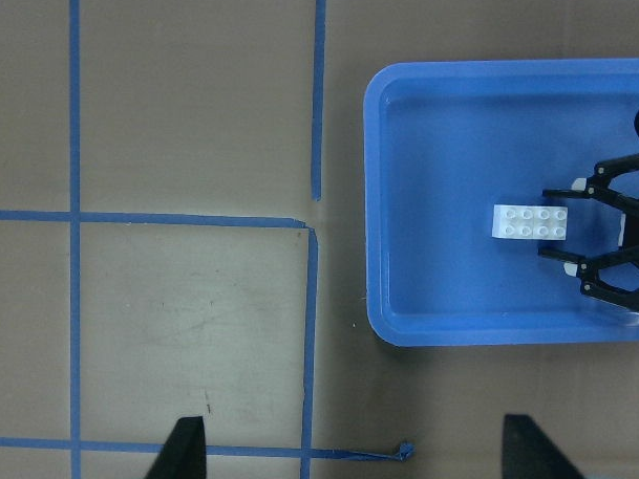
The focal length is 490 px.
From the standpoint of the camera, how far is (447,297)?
19.42 inches

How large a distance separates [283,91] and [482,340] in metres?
0.309

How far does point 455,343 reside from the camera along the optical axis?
0.463 meters

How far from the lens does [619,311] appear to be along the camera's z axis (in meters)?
0.493

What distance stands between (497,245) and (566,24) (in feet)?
0.741

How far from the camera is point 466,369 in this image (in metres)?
0.499

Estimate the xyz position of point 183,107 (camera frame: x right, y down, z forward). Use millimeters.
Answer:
(-135, -131, 483)

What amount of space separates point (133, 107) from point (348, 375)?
34.6 centimetres

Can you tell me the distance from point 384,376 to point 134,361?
25.8 cm

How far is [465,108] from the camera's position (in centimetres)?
48.2

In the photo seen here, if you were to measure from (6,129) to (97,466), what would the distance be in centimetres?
35.8

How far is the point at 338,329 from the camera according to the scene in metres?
0.497

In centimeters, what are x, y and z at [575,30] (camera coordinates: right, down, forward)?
(25.1, -20.5, 47.8)

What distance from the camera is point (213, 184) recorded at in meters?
0.488

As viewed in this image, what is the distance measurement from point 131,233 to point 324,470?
12.44 inches

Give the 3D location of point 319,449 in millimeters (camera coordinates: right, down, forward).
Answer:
(0, 219, 505)

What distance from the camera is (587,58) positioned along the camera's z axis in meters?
0.480

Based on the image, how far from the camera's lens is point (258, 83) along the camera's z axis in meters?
0.482
